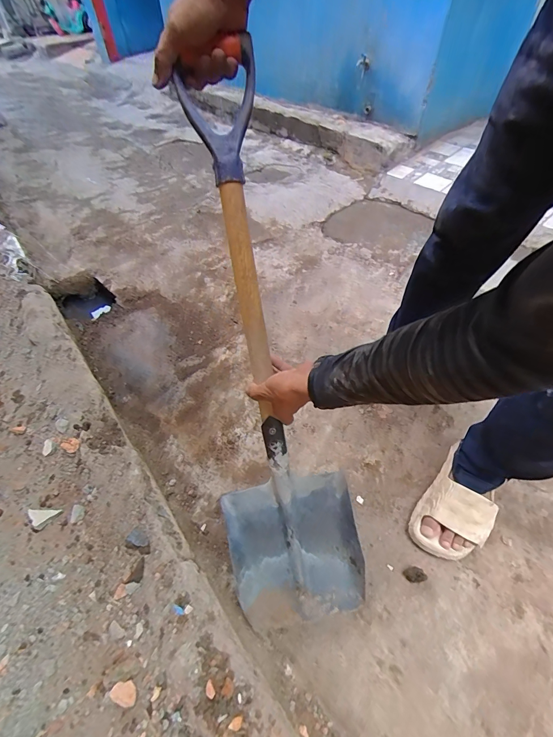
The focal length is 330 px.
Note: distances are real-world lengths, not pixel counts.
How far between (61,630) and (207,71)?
837mm

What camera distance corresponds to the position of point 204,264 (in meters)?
1.352

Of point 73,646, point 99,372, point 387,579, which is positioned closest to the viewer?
point 73,646

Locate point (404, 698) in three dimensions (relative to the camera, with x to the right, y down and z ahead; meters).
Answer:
(0.207, 0.535, 0.534)

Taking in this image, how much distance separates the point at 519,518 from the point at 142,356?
1.046 m

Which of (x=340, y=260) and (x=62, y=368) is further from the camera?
(x=340, y=260)

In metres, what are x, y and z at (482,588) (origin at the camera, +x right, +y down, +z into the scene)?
(0.390, 0.416, 0.624)

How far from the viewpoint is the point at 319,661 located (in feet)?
1.848

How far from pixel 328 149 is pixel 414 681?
227.9cm

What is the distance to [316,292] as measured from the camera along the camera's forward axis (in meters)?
1.227

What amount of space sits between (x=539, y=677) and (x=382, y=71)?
229.5 cm

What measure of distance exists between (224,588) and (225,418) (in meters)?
0.381

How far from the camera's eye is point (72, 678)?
1.554ft

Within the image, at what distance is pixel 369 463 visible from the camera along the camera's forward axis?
2.580ft

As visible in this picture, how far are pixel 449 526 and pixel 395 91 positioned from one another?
1990mm

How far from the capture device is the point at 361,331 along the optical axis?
1088 millimetres

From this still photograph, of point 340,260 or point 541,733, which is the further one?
point 340,260

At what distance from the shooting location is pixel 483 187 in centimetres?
51.0

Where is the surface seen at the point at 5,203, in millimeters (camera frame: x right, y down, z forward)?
(-1295, -791, 1579)

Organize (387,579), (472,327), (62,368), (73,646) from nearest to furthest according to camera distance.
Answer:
(472,327) → (73,646) → (387,579) → (62,368)

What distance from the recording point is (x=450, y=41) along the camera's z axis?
1.465 metres

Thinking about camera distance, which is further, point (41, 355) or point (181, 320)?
point (181, 320)

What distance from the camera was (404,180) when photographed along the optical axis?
159.4cm
